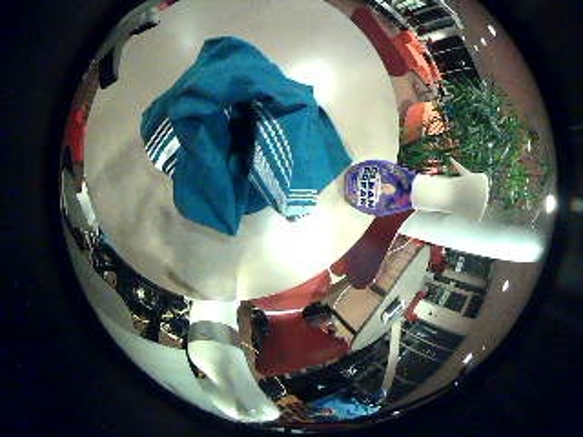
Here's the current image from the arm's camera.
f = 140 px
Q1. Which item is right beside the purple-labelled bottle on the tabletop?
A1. A crumpled blue cloth

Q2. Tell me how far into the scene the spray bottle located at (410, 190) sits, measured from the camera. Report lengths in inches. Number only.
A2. 6.7

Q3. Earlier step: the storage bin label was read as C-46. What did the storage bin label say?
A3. The storage bin label said C-46.

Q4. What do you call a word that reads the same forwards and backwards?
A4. A word that reads the same in both directions is called a palindrome.

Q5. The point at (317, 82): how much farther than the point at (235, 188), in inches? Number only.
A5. 3.8

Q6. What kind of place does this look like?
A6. An indoor seating area with tables and chairs

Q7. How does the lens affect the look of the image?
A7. It gives a strongly curved fisheye view with dark areas around the edges.

